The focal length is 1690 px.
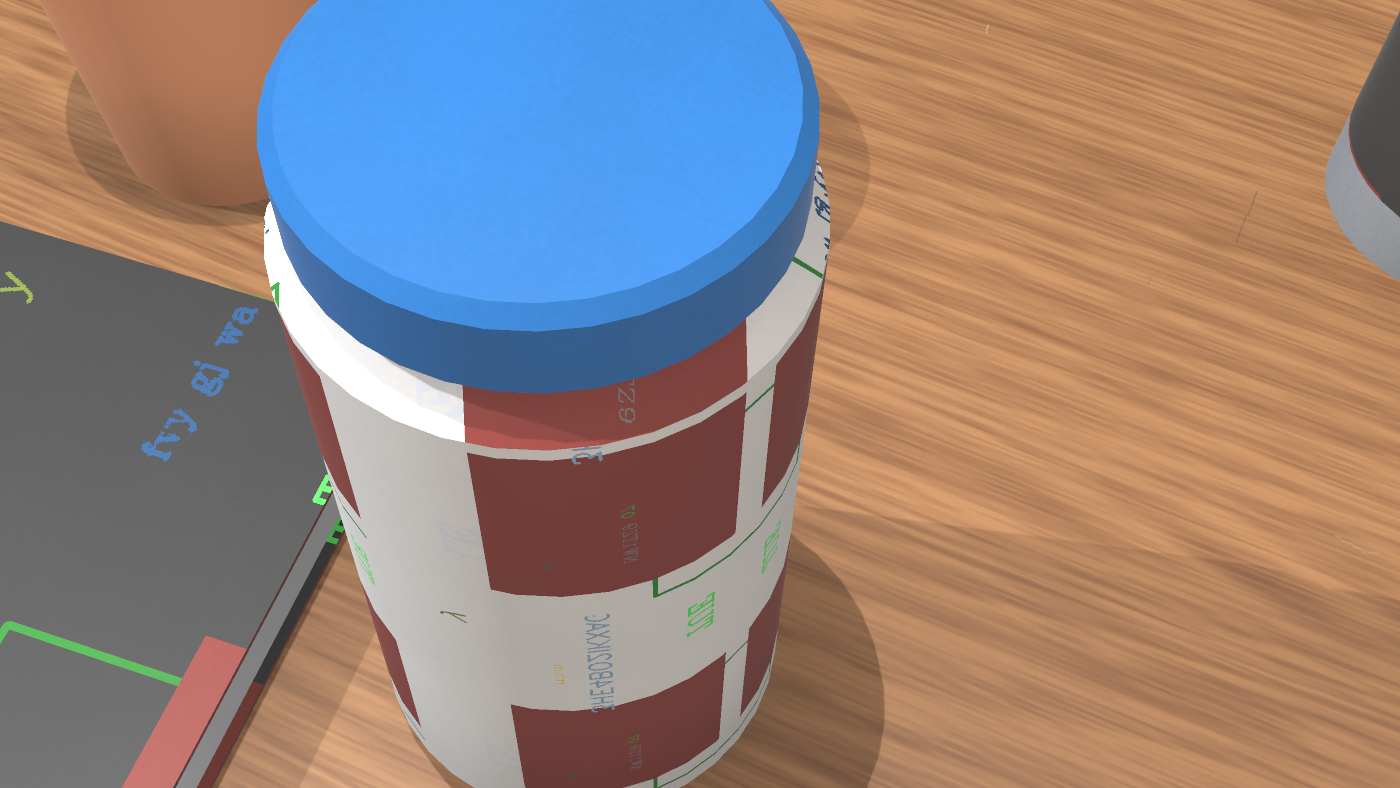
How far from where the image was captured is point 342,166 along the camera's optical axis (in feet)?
0.581

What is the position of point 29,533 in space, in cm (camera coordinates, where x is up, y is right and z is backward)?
(-2.4, -11.5, -29.0)

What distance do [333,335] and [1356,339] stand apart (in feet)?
0.750

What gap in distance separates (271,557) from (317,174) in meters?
0.127

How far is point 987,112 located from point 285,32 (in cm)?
15.0

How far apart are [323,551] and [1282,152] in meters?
0.218

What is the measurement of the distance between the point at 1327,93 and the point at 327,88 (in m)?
0.265

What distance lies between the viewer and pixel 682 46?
0.188 metres

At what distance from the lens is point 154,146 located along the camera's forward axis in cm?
33.5

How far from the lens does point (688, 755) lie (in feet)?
0.875

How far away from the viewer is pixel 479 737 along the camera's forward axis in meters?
0.254

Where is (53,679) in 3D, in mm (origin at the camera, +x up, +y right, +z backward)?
(-46, -105, -275)

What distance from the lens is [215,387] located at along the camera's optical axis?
30.7 cm

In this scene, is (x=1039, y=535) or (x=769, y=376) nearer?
(x=769, y=376)

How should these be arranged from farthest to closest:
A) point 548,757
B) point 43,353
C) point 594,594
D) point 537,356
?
point 43,353 > point 548,757 > point 594,594 > point 537,356

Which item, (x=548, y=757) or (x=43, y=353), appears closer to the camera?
(x=548, y=757)

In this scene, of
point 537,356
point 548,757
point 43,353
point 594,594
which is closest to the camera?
point 537,356

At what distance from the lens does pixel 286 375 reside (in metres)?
0.309

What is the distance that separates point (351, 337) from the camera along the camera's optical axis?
18.5 centimetres

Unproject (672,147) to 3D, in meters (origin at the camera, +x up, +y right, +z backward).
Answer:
(0.026, -0.003, -0.180)

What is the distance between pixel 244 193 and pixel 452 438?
0.606 feet

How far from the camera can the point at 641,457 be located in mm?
187

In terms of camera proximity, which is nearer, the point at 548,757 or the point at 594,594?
the point at 594,594
